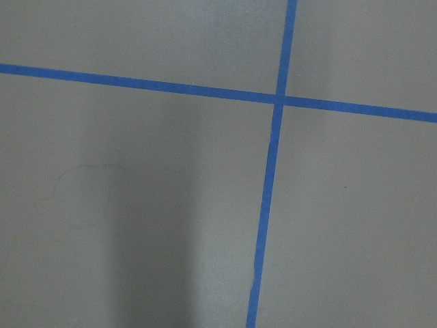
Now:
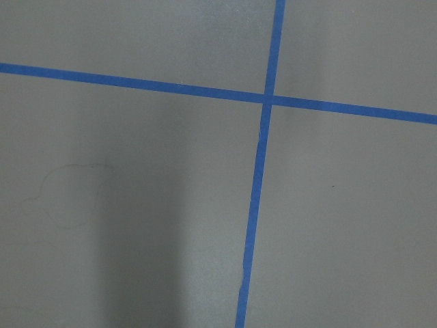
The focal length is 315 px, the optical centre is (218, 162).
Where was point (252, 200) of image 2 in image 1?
[263, 201]
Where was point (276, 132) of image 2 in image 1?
[288, 132]
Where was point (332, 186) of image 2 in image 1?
[344, 187]
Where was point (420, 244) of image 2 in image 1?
[434, 246]
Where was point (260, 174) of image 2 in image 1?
[271, 175]
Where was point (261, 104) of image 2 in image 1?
[272, 105]
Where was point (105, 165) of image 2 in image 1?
[117, 166]
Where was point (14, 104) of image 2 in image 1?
[29, 106]
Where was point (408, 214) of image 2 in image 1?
[422, 216]
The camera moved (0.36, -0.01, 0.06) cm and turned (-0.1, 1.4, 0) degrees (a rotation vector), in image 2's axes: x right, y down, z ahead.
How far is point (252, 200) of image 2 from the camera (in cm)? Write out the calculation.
Same point in image 1: (263, 201)
Lens distortion: small
Corrected for the turn = (263, 201) rotated by (0.1, -1.4, 0) degrees = (255, 200)
Disparity in x = 255 - 252 = 3 px, too small to triangulate
Depth ≈ 34.9 cm
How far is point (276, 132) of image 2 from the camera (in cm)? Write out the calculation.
Same point in image 1: (288, 132)
Lens distortion: small
Corrected for the turn = (288, 132) rotated by (0.1, -1.4, 0) degrees = (280, 132)
Disparity in x = 280 - 276 = 4 px, too small to triangulate
Depth ≈ 34.6 cm
